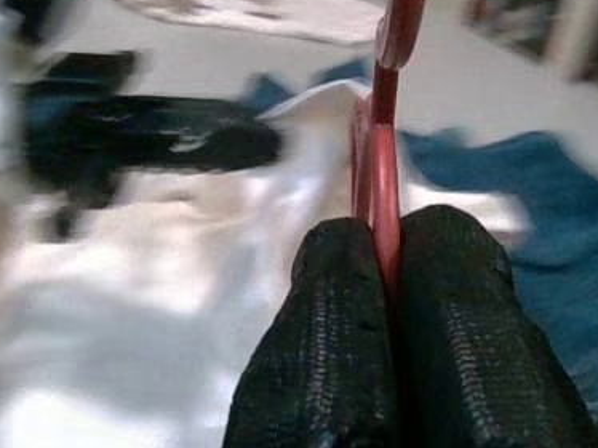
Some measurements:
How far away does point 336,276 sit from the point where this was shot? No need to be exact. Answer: Approximately 7 cm.
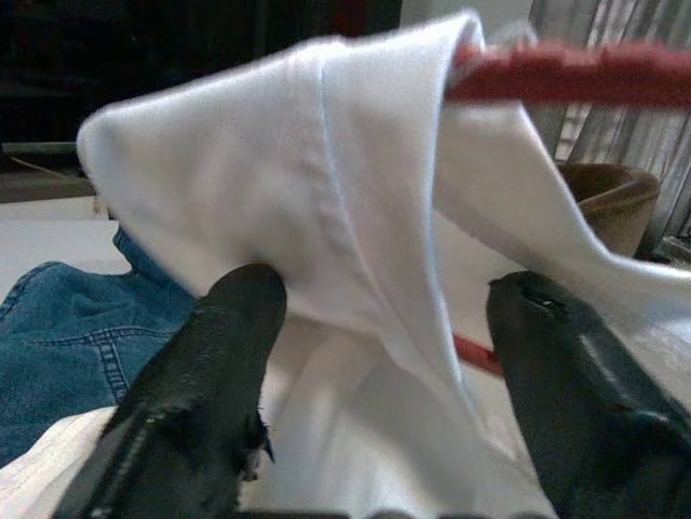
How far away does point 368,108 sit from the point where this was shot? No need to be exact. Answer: Approximately 7 cm.
